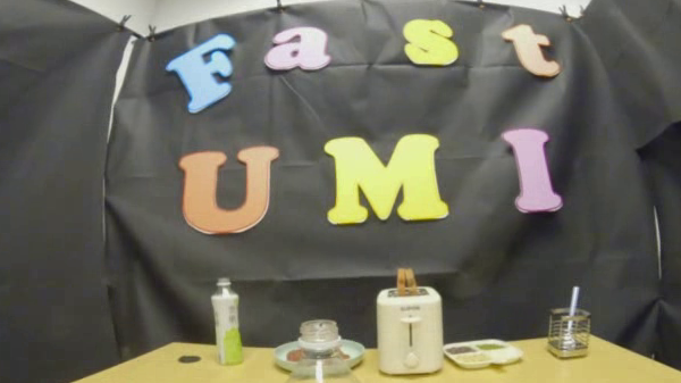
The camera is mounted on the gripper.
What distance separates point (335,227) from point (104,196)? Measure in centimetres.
About 70.3 centimetres.
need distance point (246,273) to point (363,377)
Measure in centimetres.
About 50.5 centimetres.
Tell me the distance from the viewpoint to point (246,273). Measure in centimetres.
About 95.8 centimetres.
